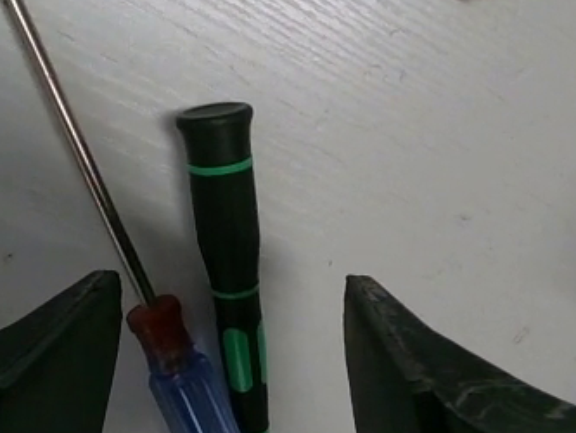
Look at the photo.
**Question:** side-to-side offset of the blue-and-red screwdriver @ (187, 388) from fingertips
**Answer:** 1.2 cm to the left.

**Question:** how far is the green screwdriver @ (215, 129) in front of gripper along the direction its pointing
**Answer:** 3.5 cm.

